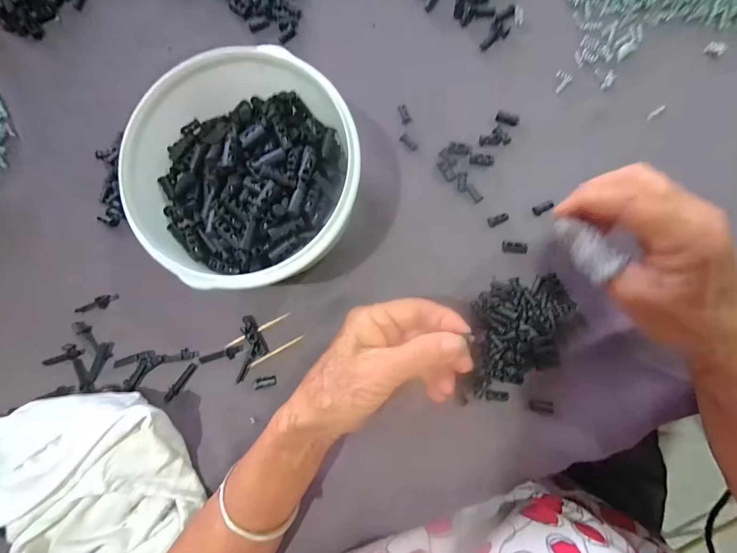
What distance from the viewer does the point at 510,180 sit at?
29.9 cm

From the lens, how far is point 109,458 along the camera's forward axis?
0.26 meters

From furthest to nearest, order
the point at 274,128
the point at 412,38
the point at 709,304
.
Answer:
the point at 412,38 → the point at 274,128 → the point at 709,304

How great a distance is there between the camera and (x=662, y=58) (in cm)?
29.6

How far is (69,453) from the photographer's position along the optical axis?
25.8 centimetres

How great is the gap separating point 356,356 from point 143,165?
0.21 m

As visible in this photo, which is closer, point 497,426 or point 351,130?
point 351,130

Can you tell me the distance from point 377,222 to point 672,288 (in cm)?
19.9

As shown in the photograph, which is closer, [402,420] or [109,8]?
[402,420]

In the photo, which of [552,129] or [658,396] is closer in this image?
[658,396]

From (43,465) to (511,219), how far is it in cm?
39.5

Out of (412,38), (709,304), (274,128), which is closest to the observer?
(709,304)

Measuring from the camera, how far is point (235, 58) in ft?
0.79

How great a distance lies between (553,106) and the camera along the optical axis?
0.988 ft

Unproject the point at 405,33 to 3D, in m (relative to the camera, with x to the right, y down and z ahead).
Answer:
(0.033, -0.215, 0.318)

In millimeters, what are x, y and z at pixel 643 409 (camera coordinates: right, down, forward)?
(207, 100, 271)

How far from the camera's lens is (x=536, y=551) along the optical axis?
0.24 metres

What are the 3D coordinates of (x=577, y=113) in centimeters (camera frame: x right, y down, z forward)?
(17.4, -13.5, 30.0)

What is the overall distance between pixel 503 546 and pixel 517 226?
230 millimetres

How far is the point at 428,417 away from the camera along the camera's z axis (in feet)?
0.94

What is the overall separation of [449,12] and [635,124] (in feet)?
0.60

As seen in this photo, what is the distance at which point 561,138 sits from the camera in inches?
11.74

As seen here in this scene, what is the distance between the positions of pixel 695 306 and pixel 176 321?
44.2 cm
